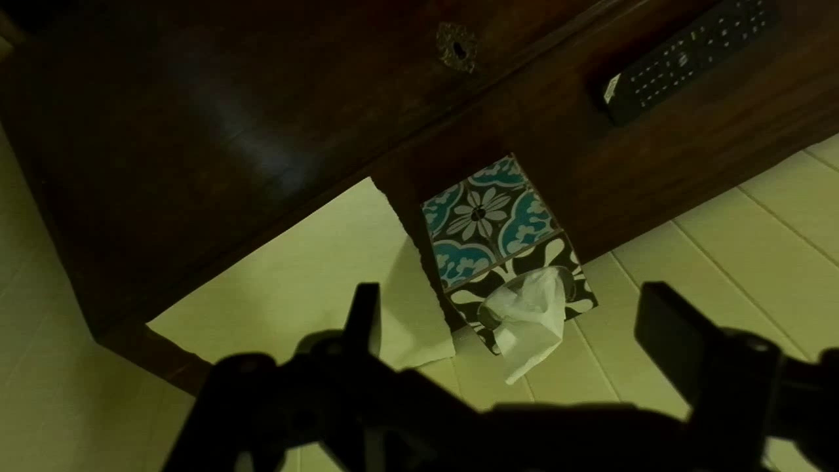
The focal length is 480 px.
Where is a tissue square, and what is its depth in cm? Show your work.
Location: (499, 238)
Endpoints: (443, 285), (560, 226)
Size in the image = √((560 − 443)² + (285 − 226)²) = 131 px
True size ≈ 10.7 cm
Depth = focal length × true size / size in the image = 480 × 10.7 / 131 = 39.2 cm
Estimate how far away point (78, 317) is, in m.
0.591
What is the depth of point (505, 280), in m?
0.405
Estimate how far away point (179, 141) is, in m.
0.514
